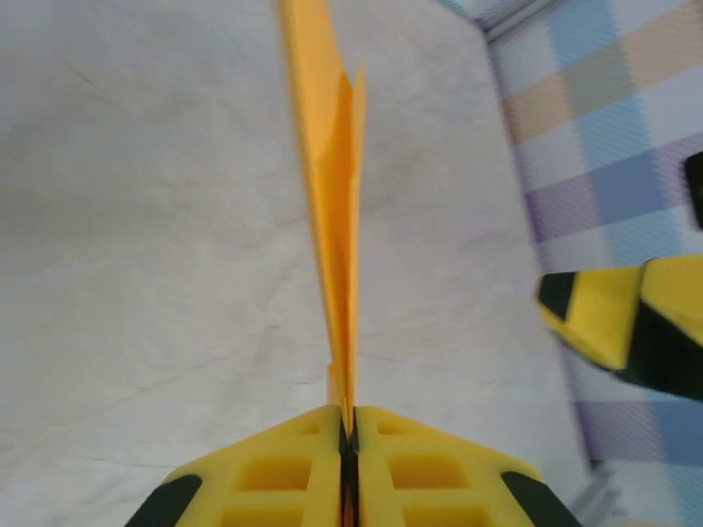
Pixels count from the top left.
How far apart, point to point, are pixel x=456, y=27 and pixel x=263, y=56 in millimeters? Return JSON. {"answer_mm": 403}
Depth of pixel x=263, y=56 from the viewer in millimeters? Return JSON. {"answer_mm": 364}
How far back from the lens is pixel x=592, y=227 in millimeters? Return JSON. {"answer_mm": 662}
